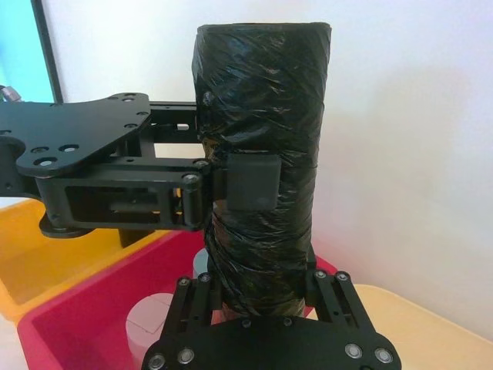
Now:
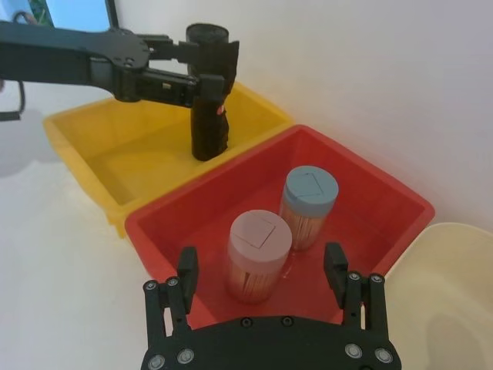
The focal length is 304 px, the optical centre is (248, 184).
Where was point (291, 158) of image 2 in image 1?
hidden
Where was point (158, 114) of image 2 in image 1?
hidden
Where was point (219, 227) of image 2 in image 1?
hidden
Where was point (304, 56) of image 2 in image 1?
hidden
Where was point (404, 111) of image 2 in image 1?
hidden
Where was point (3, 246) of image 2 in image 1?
out of view
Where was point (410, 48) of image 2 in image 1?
hidden
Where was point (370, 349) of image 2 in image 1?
on the gripper
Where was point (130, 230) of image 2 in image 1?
[20, 329]
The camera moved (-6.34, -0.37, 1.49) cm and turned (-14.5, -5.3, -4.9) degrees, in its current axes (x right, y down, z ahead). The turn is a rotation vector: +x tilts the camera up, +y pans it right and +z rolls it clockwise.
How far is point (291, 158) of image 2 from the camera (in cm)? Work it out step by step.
In image 1: hidden, so can't triangulate
Depth ≈ 40.5 cm
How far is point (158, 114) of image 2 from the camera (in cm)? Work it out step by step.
In image 1: hidden, so can't triangulate
Depth ≈ 44.5 cm
